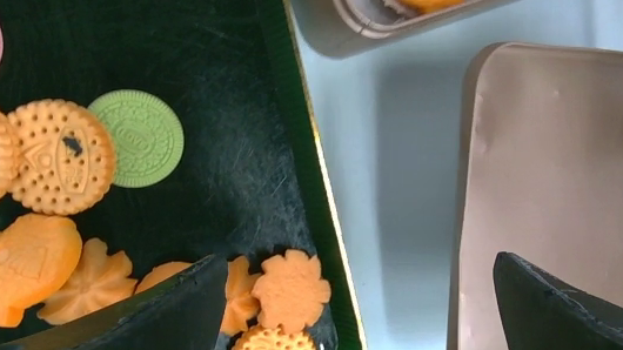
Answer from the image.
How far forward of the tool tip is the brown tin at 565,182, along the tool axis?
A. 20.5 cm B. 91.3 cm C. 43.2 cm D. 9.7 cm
D
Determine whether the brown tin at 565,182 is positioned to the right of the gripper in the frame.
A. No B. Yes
B
